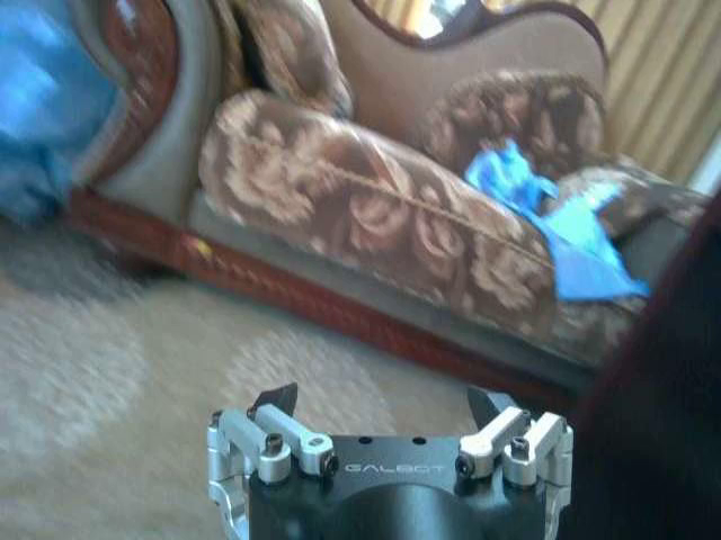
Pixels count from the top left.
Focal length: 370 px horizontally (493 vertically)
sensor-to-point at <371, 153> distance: 0.870 metres.
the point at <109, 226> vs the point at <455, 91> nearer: The point at <109, 226>.
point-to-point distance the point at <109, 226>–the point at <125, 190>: 0.076 metres.
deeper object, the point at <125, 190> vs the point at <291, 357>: The point at <291, 357>.
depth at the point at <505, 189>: 1.238 metres.
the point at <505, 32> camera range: 1.671 metres.
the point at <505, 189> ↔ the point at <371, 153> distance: 0.589 metres.
